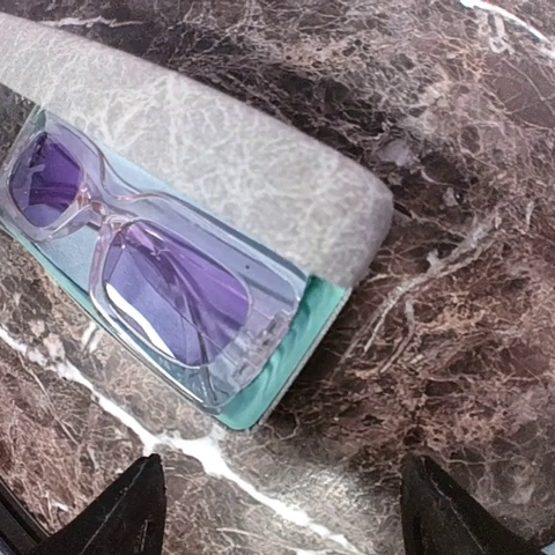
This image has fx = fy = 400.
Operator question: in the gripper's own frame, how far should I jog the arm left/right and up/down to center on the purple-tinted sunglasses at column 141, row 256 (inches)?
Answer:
Left 1.6 in, up 1.8 in.
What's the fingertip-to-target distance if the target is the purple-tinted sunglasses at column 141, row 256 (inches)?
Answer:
2.9 in.
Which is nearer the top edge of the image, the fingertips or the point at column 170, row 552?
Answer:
The fingertips.
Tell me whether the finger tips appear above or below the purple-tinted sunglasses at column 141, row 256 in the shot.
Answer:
Below.
